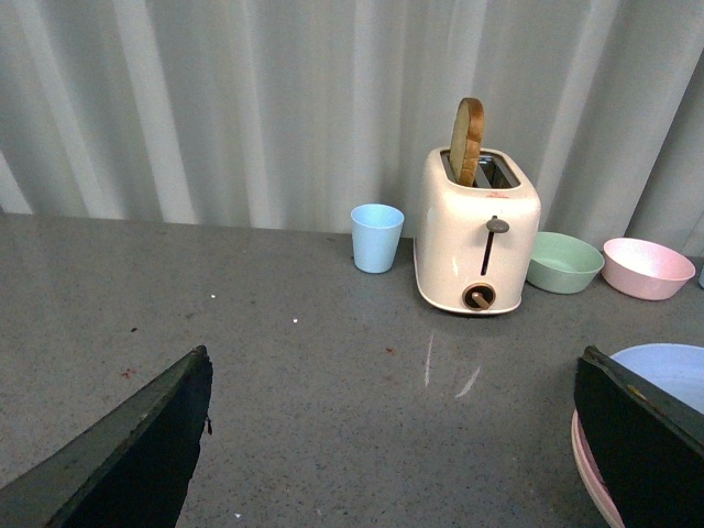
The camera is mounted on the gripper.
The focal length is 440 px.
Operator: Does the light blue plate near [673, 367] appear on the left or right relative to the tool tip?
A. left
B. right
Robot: B.
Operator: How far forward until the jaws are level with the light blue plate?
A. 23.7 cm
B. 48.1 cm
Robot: A.
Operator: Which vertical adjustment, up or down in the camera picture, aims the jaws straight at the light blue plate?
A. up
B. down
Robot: B.
